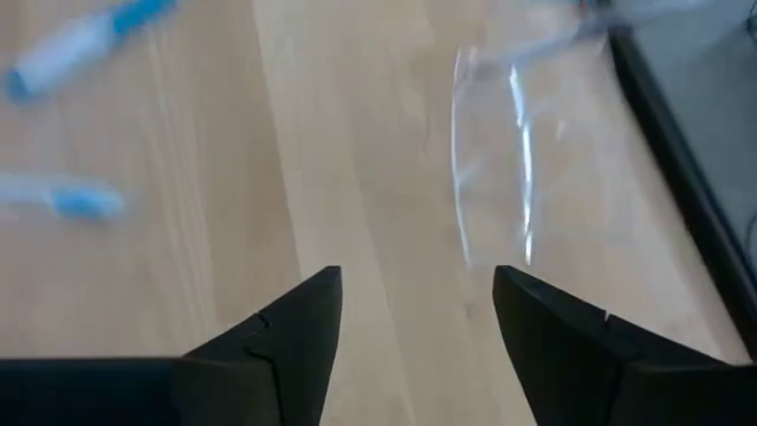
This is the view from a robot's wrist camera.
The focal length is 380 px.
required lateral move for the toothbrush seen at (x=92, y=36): Left.
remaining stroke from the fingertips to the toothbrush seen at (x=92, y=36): 0.159 m.
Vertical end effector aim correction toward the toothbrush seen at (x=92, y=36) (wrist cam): Up.
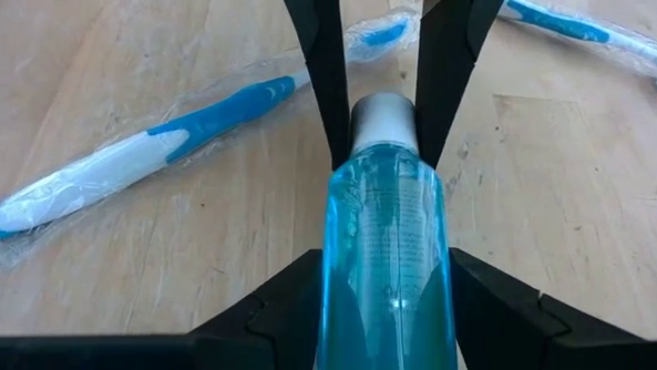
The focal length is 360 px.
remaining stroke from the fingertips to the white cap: 0.017 m.
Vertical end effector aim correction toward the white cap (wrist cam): Up.
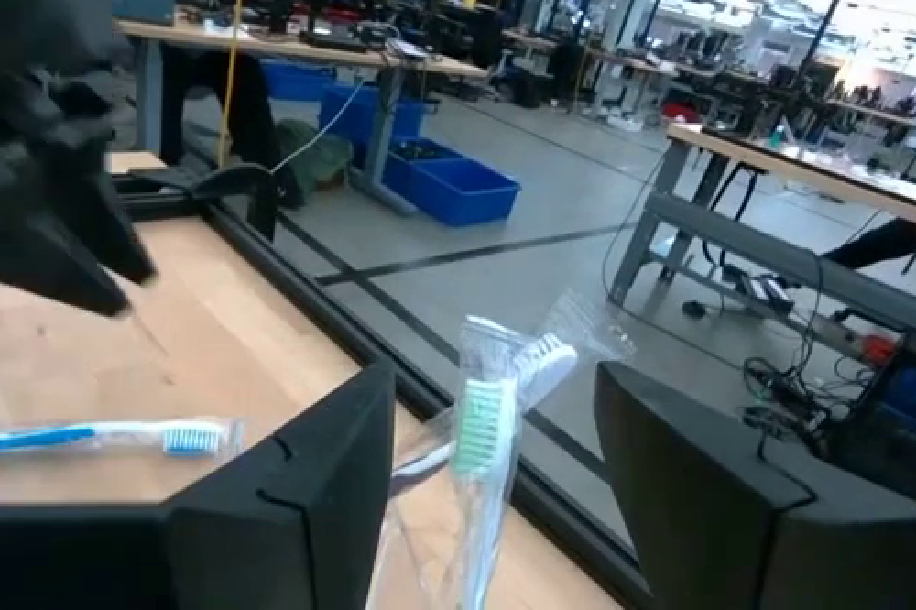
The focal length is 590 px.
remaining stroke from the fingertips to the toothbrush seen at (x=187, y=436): 0.179 m.
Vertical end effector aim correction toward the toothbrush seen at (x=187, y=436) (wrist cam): Down.
